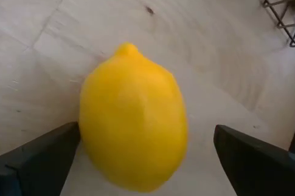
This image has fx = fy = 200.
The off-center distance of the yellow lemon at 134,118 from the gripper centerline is 0.8 centimeters to the left.
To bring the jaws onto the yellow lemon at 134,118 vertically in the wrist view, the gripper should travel 1.8 centimeters up.
